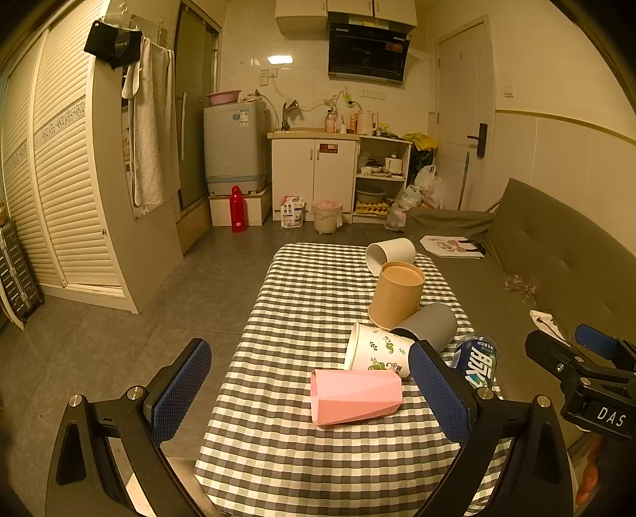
How far off is the towel at column 151, row 119 from whoever took this picture? No need to be exact.
3 feet
Please identify which of the table at column 302, row 286 and the white tiled wall at column 247, row 76 is nearest the camera.
the table
The sink at column 286, row 135 vs the floor at column 131, row 318, which is nearer the lens?
the floor
how far away is the washing machine at column 235, row 145 from the camera in this shot
No need to be exact.
6 feet
For the white door at column 463, row 100 and the point at column 373, row 96, which is farther from the camera?
the point at column 373, row 96
